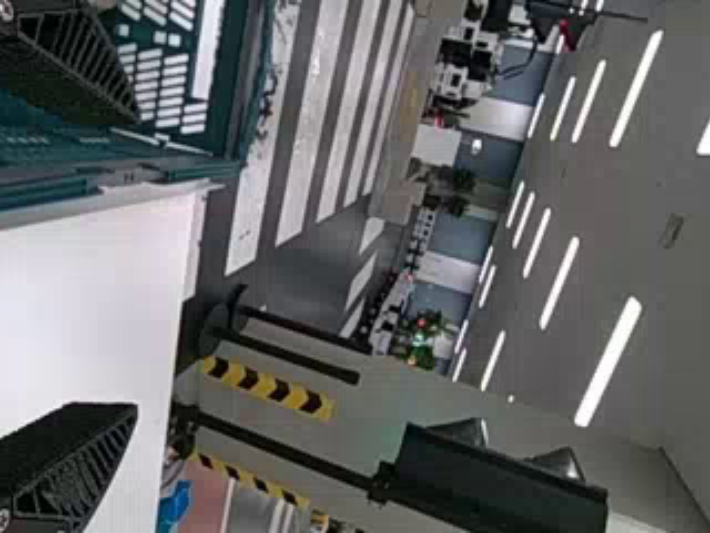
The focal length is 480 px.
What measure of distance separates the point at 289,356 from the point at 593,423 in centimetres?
283.9

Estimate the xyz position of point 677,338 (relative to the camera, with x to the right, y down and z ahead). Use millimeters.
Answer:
(2069, 465, 3237)

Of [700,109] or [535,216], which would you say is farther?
[535,216]

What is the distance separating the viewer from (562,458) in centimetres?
190.1

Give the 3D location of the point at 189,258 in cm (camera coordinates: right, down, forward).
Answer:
(-80.0, -3.8, 227.1)

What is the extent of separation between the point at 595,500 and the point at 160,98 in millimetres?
1877

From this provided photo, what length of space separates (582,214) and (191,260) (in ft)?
18.028

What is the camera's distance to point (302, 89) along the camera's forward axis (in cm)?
302.2

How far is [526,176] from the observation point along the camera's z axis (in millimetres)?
12438

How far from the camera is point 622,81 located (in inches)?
251.98

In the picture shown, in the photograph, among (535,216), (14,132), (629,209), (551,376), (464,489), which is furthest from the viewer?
(535,216)

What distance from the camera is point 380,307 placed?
1095.1cm

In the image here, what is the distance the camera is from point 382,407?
9.168 feet

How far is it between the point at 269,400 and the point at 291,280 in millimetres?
1523

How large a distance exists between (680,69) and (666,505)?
12.971 ft

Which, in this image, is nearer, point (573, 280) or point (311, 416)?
point (311, 416)

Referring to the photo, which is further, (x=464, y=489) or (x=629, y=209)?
(x=629, y=209)

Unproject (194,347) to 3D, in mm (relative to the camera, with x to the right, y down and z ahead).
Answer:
(-890, 447, 2598)

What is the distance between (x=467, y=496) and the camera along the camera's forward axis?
5.733ft

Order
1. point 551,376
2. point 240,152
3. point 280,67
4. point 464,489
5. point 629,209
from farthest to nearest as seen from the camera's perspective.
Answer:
1. point 551,376
2. point 629,209
3. point 280,67
4. point 464,489
5. point 240,152

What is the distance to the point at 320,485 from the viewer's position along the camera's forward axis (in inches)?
106.72

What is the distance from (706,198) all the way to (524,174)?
9.841 m

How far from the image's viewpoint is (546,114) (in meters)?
12.023
